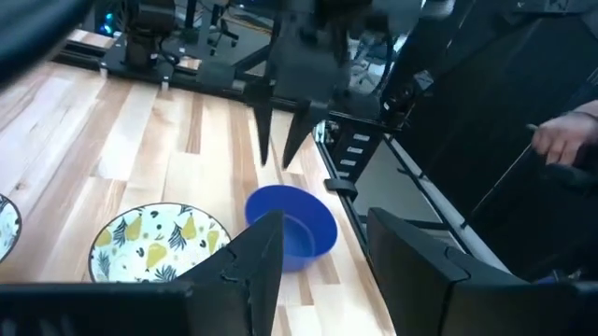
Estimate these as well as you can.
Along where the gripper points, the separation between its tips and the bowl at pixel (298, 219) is 287 millimeters.
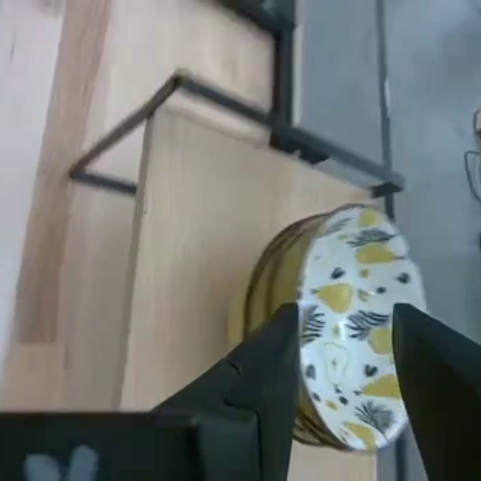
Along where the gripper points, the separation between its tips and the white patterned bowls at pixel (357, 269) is 141 millimeters.
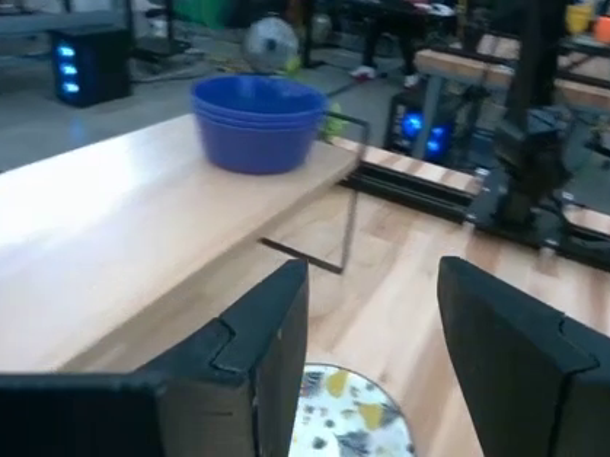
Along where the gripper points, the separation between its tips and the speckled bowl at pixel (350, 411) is 174 millimeters.
